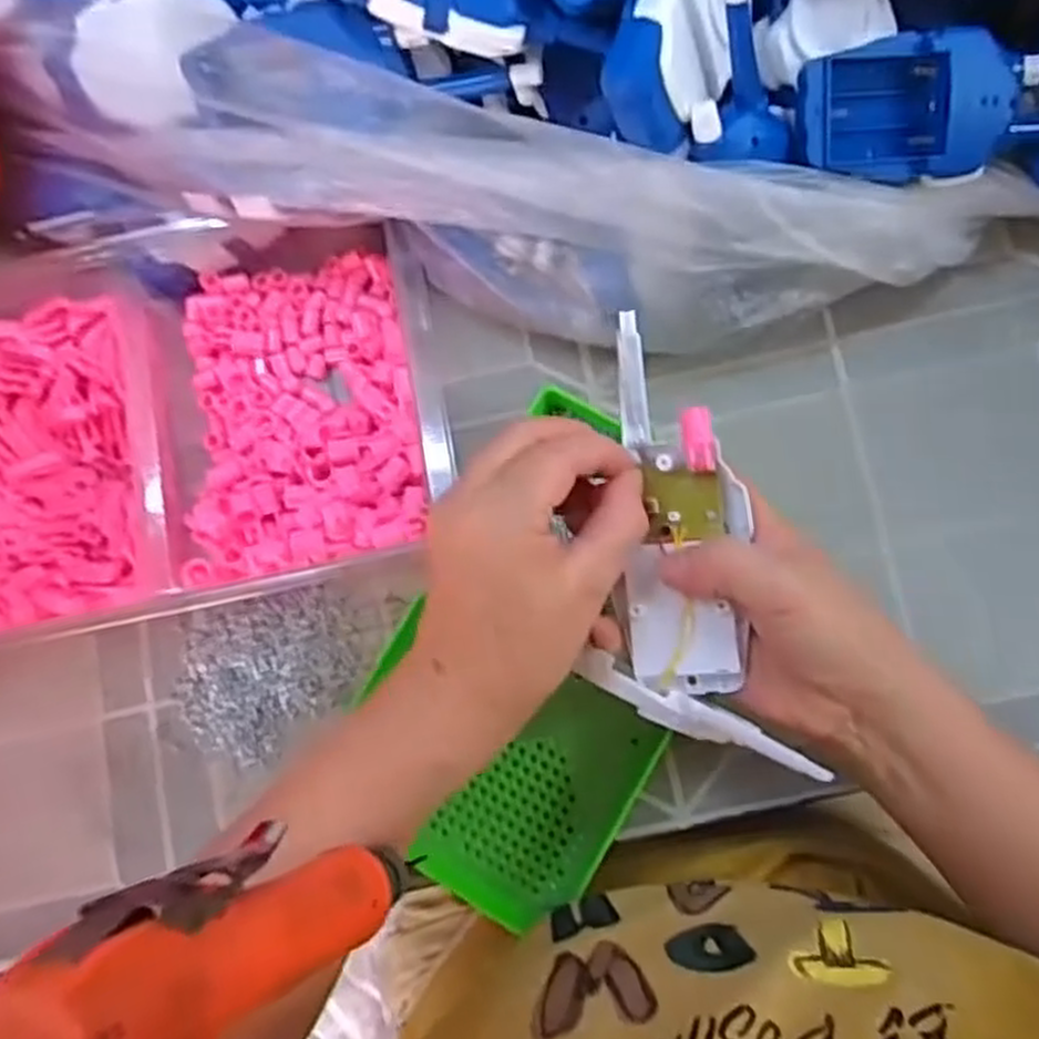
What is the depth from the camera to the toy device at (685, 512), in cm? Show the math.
Edge pixels: (630, 311), (767, 759)
Real span across the view ~ 19.8 cm
Apparent span = sqrt((767 - 630)**2 + (759 - 311)**2) = 468 px
Focal length ~ 870 px
Depth = focal length * real span / apparent span = 870 * 19.8 / 468 = 36.8 cm
